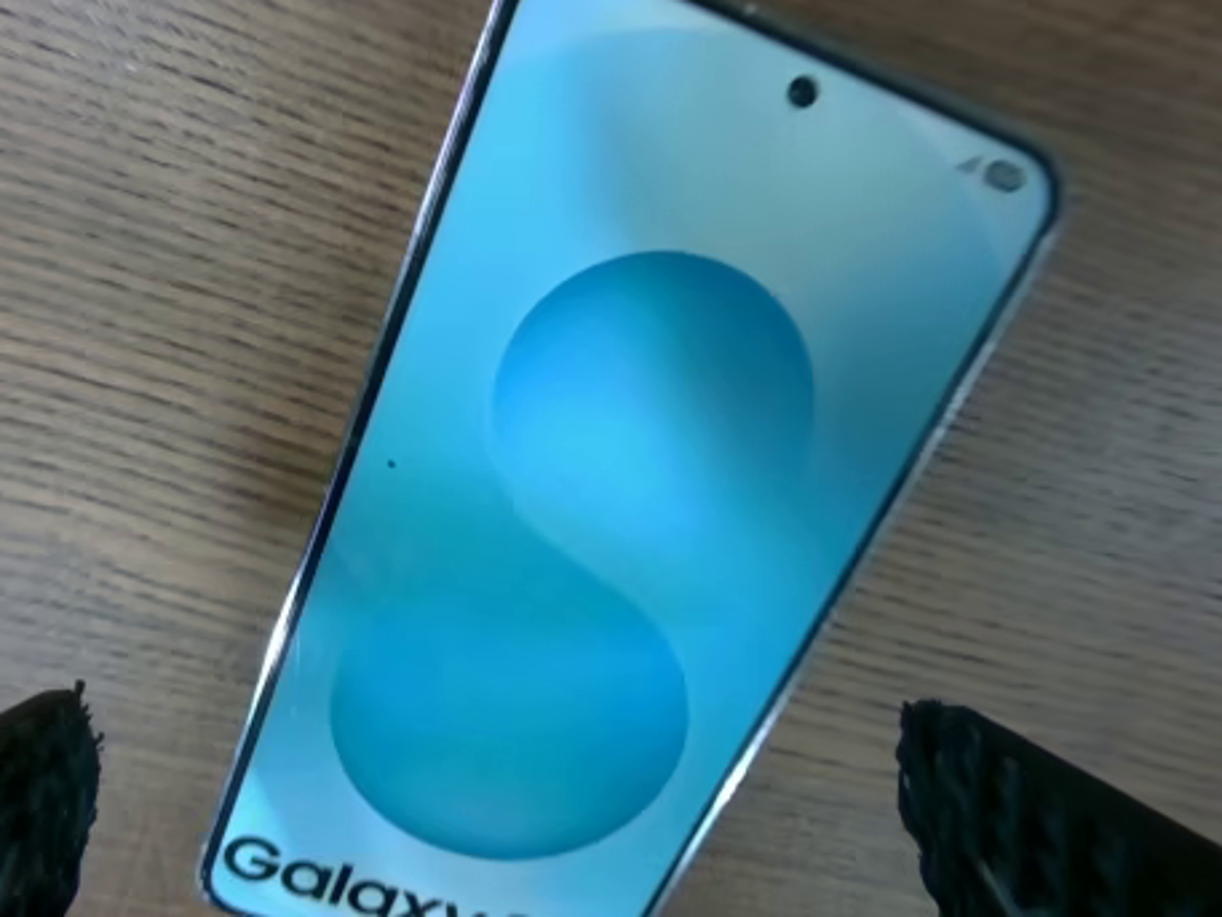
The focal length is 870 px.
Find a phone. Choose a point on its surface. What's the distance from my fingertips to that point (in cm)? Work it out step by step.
Where the fingertips would meet: pixel (506, 745), depth ≈ 9.5 cm
Phone: pixel (736, 231), depth ≈ 10.3 cm
Forward = object depth - fingertip depth = 10.3 - 9.5 = 0.8 cm
Right of the fingertips ≈ 2.7 cm
Down from the fingertips ≈ -5.8 cm
Straight-line distance = sqrt(forward^2 + right^2 + down^2) = sqrt(0.8^2 + 2.7^2 + (-5.8)^2) = 6.4 cm
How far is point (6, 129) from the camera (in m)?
0.105
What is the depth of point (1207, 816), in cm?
14.5
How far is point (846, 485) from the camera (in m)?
0.114
